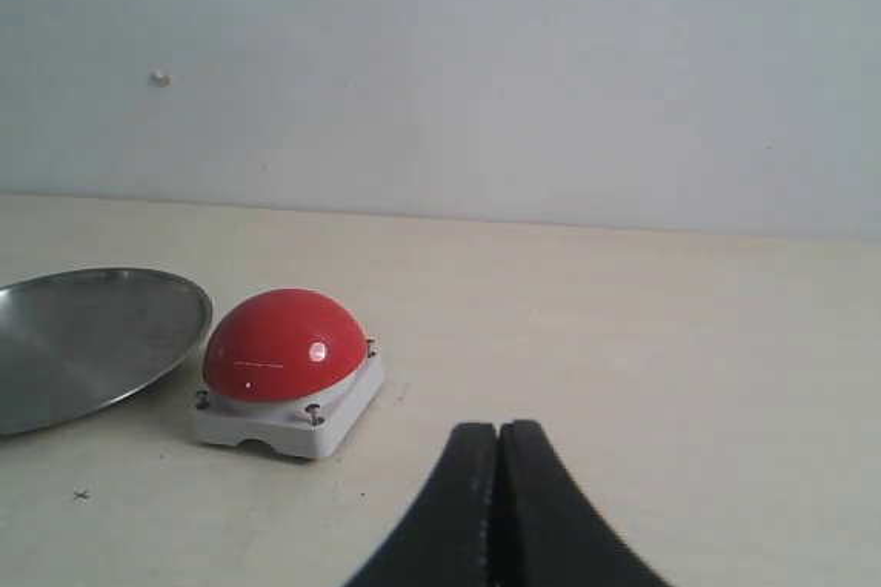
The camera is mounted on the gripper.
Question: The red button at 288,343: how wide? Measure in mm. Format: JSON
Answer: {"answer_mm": 85}

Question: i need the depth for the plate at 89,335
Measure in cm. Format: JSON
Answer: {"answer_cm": 53.7}

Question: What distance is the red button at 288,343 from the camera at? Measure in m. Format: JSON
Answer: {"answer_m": 0.408}

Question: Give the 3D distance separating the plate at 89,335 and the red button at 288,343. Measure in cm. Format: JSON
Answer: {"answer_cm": 21.6}

